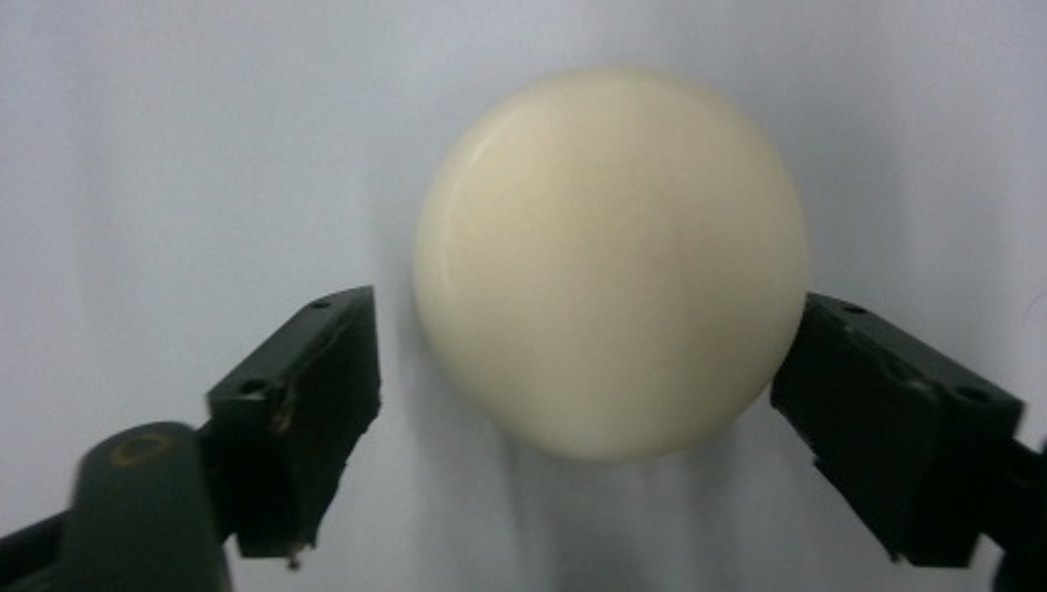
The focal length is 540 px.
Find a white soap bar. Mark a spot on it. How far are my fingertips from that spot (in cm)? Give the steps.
Where the fingertips would meet: at (565, 326), depth ≈ 11.2 cm
White soap bar: at (613, 252), depth ≈ 8.2 cm
Ahead = object depth - fingertip depth = 8.2 - 11.2 = -3.0 cm
Right of the fingertips ≈ 0.5 cm
Down from the fingertips ≈ -1.3 cm
Distance = sqrt(ahead^2 + right^2 + down^2) = sqrt((-3.0)^2 + 0.5^2 + (-1.3)^2) = 3.3 cm
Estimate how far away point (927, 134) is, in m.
0.12
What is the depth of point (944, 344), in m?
0.12
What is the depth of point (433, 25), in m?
0.12
